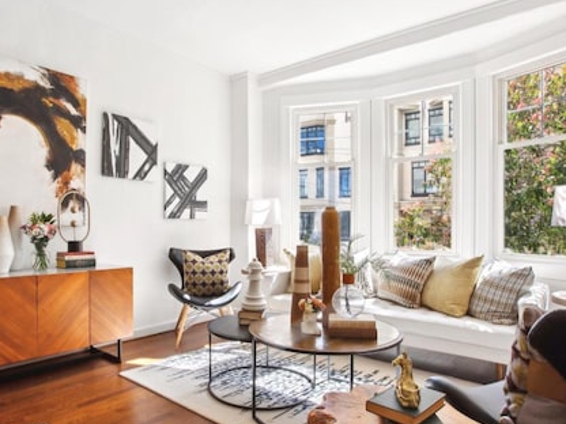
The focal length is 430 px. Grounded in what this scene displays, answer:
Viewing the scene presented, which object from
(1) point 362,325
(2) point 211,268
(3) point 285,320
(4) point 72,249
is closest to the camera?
(1) point 362,325

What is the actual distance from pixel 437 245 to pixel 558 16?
2134 millimetres

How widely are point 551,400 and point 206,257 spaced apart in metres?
3.29

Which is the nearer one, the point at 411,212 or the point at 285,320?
the point at 285,320

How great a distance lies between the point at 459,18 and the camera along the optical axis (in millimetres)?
3802

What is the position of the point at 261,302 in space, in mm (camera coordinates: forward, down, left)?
(2790, 601, 144)

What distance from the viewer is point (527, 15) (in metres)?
3.59

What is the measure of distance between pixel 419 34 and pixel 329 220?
2.50 m

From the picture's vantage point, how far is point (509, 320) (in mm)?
3069

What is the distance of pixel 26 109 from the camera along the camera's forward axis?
3.18 m

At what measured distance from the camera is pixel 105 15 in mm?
3651

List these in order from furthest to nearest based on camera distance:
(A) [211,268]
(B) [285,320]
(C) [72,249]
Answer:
(A) [211,268]
(C) [72,249]
(B) [285,320]

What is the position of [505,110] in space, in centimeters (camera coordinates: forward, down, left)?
(412, -92, -202)

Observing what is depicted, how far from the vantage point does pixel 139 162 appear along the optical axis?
13.3 feet

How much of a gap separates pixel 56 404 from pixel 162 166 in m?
2.46

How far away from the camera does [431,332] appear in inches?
125

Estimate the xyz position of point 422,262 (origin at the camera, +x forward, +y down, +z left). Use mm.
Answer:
(3676, 436, -1164)

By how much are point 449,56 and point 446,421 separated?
154 inches

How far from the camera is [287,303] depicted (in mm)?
3817

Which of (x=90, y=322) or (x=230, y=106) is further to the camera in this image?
(x=230, y=106)

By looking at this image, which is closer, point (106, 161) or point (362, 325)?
point (362, 325)

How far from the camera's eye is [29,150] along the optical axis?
3.17 metres

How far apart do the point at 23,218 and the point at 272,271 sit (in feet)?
7.36
